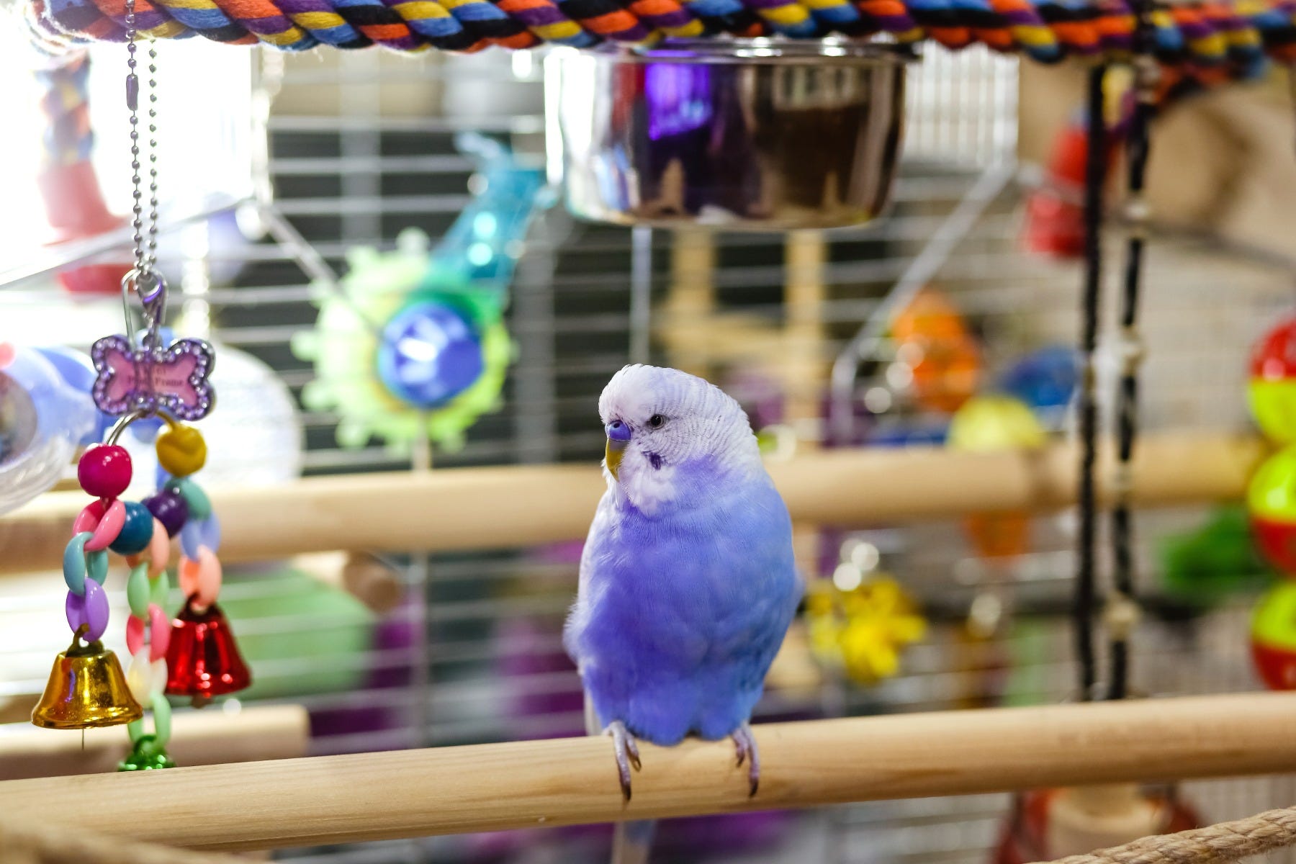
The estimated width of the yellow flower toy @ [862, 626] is 5.3 centimeters.
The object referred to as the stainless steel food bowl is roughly 10.3 centimeters long.
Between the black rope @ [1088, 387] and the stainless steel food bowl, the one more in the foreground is the stainless steel food bowl.
